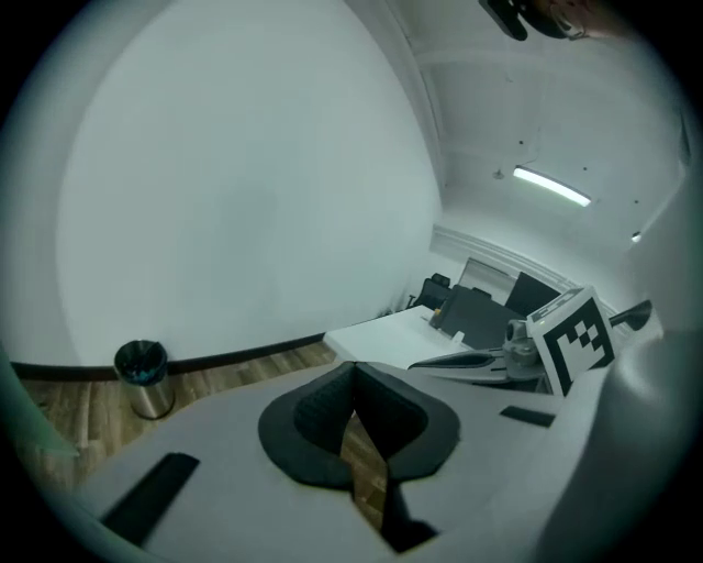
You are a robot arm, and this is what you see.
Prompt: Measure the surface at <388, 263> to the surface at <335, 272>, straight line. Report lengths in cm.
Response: 91.6 cm

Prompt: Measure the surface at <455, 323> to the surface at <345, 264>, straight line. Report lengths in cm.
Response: 97.4 cm

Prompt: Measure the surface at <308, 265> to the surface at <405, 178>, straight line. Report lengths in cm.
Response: 145.1 cm

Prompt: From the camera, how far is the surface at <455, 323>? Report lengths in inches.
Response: 27.6 in

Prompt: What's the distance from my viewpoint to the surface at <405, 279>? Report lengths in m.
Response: 2.835 m

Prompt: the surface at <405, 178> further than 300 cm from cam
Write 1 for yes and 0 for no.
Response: 0

